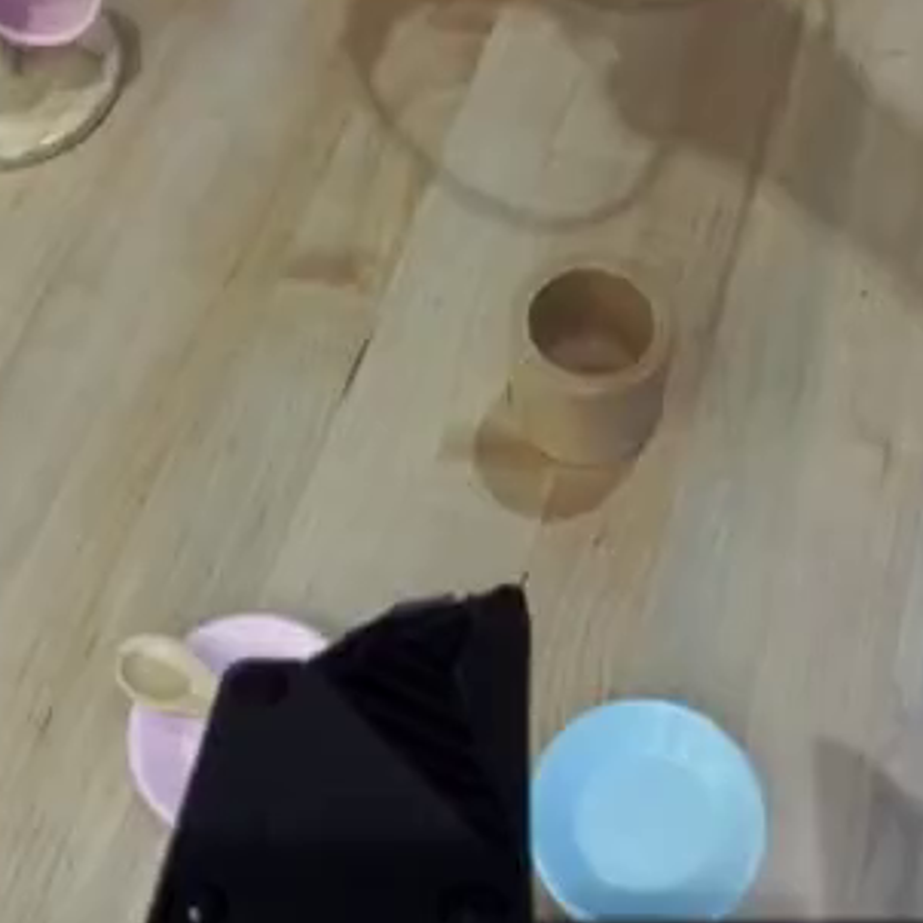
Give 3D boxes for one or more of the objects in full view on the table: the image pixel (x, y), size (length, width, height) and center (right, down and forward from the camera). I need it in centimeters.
1. wooden cup: [588, 374]; [5.9, 5.2, 5.8]; [4.8, -3.2, 40.8] cm

